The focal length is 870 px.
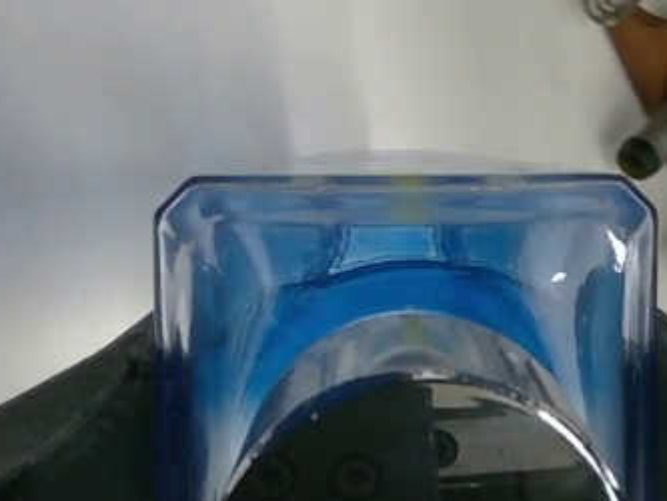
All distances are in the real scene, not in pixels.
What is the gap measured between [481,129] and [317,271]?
0.42m

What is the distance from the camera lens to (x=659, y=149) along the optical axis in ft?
1.75

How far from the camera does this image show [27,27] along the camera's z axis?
1.193ft

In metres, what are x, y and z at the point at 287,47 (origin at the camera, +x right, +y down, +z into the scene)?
(-0.022, -0.102, 0.432)

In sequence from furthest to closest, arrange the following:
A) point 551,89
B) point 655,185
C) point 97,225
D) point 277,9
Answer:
point 655,185 → point 551,89 → point 277,9 → point 97,225

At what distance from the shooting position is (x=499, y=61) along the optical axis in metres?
0.51

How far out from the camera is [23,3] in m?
0.36

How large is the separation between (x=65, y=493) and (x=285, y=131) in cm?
35.7

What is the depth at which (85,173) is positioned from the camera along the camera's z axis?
37.7 centimetres

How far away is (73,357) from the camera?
37.4 centimetres

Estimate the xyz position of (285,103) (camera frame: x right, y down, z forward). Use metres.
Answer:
(-0.023, -0.074, 0.431)

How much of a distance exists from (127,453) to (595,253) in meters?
0.06

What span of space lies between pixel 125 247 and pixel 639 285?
1.012ft

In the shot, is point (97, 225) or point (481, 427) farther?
point (97, 225)

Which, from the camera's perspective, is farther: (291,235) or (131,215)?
(131,215)

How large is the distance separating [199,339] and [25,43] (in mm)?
296

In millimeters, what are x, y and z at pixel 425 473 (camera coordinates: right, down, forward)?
(8, 20, 79)

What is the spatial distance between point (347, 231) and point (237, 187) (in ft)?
0.04

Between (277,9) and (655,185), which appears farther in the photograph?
(655,185)

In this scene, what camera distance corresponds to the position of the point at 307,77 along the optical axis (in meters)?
0.44

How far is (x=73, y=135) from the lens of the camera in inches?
14.72

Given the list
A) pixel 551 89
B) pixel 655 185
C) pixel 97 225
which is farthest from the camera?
pixel 655 185

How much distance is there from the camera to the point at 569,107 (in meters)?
0.55
